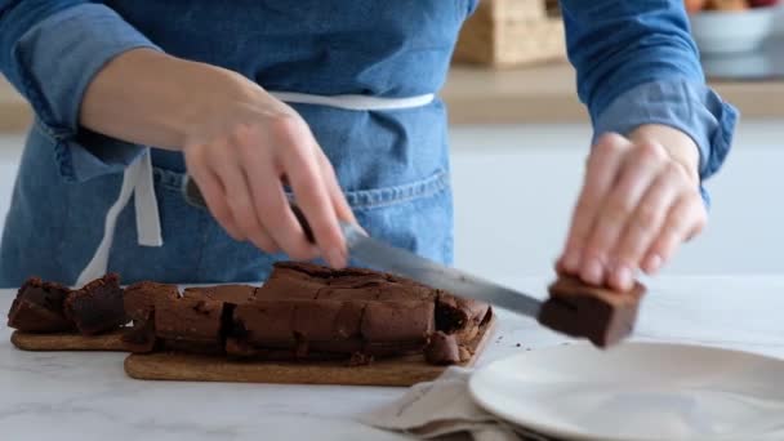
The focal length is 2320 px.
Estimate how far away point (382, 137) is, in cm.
221.6
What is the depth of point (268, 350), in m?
1.868
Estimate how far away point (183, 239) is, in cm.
218.3
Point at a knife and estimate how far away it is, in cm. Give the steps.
Pixel: (555, 311)
Endpoints: (183, 195), (632, 326)
Span in the image = √((632 − 183)² + (326 − 195)²) = 468 px
Physical span ≈ 34.0 cm
Depth = focal length × physical span ÷ span in the image = 2320 × 34.0 ÷ 468 = 168.5 cm
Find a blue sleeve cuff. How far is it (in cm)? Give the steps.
Pixel: (68, 79)
Endpoints: (68, 8), (83, 179)
Span in the image = √((83 − 68)² + (179 − 8)²) = 172 px
Physical span ≈ 14.3 cm
Depth = focal length × physical span ÷ span in the image = 2320 × 14.3 ÷ 172 = 192.9 cm
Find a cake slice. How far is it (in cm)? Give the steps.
Pixel: (591, 311)
Endpoints: (542, 306), (636, 315)
Span in the image = √((636 − 542)² + (315 − 306)²) = 94 px
Physical span ≈ 6.8 cm
Depth = focal length × physical span ÷ span in the image = 2320 × 6.8 ÷ 94 = 167.8 cm
